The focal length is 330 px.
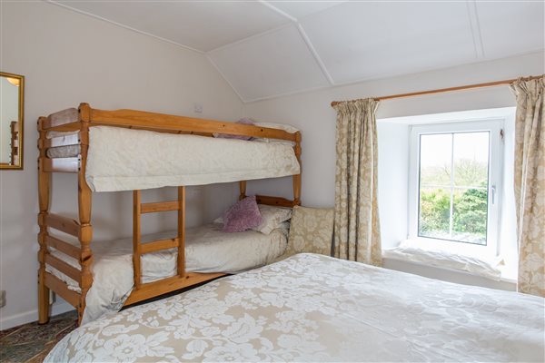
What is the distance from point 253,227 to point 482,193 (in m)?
1.97

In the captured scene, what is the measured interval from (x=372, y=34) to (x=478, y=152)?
131cm

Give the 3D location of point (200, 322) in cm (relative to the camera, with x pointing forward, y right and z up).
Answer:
(125, -27, -53)

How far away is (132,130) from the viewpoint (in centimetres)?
204

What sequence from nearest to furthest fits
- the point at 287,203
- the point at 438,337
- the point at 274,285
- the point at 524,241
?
1. the point at 438,337
2. the point at 274,285
3. the point at 524,241
4. the point at 287,203

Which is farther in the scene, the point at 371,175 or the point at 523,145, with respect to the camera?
the point at 371,175

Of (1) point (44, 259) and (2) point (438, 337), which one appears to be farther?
(1) point (44, 259)

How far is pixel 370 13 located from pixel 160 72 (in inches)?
76.0

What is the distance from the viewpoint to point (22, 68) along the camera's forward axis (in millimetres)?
2365

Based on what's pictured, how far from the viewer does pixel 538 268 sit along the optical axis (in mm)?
2047

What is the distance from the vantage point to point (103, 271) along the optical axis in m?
2.04

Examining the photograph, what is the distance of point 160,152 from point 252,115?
1.84 m

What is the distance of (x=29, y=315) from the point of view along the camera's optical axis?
2441 mm

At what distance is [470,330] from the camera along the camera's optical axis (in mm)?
1184

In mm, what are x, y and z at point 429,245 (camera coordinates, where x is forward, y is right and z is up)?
(2939, 1384, -566)

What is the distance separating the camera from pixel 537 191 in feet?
6.72

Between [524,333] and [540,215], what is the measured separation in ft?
4.03

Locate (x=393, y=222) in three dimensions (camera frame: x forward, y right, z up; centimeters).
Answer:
(305, 111, -38)

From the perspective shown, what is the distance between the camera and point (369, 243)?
278 cm

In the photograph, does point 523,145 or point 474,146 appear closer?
point 523,145

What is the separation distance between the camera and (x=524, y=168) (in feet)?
6.88

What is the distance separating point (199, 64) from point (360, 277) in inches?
107

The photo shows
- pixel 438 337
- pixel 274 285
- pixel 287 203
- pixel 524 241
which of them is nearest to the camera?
pixel 438 337
